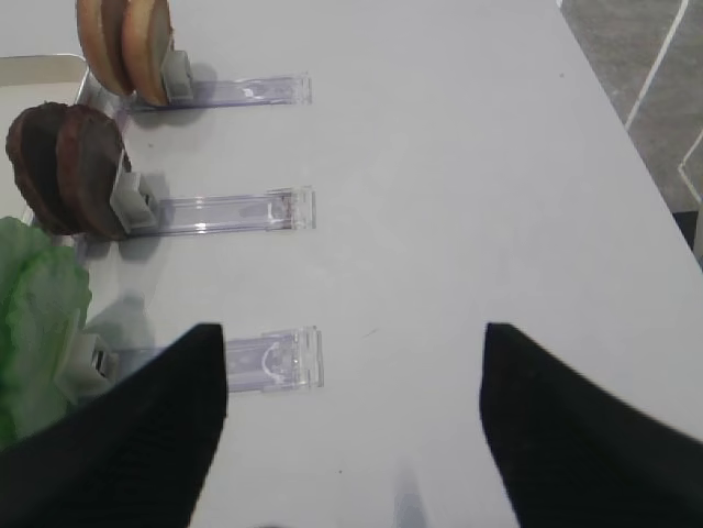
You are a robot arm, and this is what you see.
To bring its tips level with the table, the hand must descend 21 centimetres.
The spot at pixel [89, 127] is 9 centimetres above the table.
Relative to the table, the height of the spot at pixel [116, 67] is 6 centimetres.
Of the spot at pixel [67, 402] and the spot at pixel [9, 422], the spot at pixel [9, 422] is higher.
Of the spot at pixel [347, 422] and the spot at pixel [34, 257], the spot at pixel [34, 257] is higher.
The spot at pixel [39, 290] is 9 centimetres above the table.
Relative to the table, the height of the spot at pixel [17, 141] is 9 centimetres.
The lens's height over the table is 32 centimetres.
